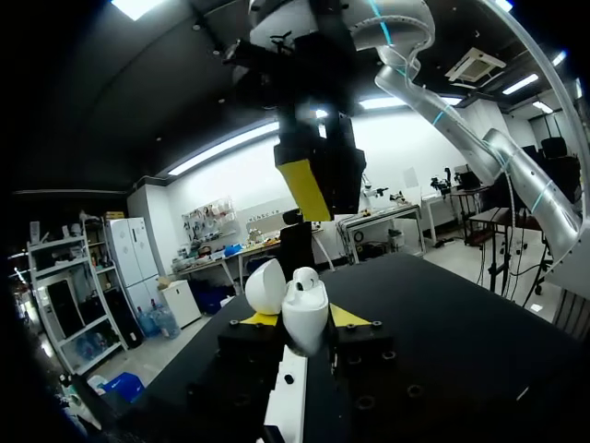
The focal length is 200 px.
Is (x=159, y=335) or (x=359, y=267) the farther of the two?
(x=159, y=335)

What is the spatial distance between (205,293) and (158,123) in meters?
3.032

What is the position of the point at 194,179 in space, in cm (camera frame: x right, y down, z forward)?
(-224.1, -103.6, 323.7)

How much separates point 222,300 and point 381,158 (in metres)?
3.342

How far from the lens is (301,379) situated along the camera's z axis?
8.63 inches

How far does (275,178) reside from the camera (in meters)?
3.125

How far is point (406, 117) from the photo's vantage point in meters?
2.837

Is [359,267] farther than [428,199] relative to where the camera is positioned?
No

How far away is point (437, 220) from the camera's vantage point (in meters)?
3.015

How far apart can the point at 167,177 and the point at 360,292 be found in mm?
4259

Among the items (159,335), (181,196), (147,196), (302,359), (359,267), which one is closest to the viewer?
(302,359)

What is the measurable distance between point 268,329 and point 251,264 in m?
2.853

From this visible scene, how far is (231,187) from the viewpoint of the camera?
3187mm

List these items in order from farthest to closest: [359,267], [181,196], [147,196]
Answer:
[181,196], [147,196], [359,267]

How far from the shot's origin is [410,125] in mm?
2837

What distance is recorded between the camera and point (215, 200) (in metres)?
3.217

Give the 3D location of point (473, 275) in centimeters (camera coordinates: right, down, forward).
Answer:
(159.1, 41.5, 134.4)

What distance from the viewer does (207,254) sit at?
312.4cm

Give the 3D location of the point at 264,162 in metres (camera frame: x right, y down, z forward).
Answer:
(-0.761, -1.191, 3.127)

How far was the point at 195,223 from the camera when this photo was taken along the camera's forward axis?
325.0 centimetres

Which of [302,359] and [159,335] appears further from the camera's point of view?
[159,335]

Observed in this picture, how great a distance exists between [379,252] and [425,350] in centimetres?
258.1

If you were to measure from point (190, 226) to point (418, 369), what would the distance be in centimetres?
394.1
